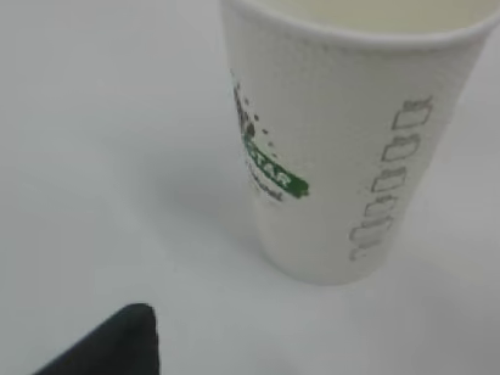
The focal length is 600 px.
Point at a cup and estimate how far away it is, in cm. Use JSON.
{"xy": [352, 100], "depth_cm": 15.9}
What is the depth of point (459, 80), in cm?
17.1
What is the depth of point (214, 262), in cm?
23.9
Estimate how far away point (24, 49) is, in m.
0.324
